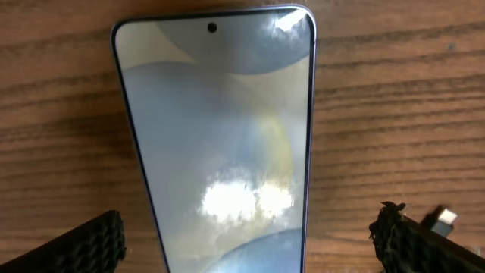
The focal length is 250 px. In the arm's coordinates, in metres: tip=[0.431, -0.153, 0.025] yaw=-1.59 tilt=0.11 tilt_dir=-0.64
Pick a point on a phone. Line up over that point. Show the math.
Phone: at (216, 68)
Going straight down, the gripper lands at: (238, 191)
Offset right in the image ≈ -0.009 m
Offset up in the image ≈ 0.056 m
Image right, in the arm's axes = (cos(yaw), sin(yaw)) = (cos(-1.59), sin(-1.59)) = (-0.019, -1.000)
Image up, in the arm's axes = (-sin(yaw), cos(yaw)) = (1.000, -0.019)
Move = offset right × image right + offset up × image up = -0.009 × (-0.019, -1.000) + 0.056 × (1.000, -0.019) = (0.056, 0.008) m
Target = tip + move = (0.431, -0.153) + (0.056, 0.008) = (0.487, -0.145) m
Length of the move = √(0.056² + 0.008²) = 0.057 m
Lined up already (within 0.02 m)? 0.057 ≥ 0.02, so no
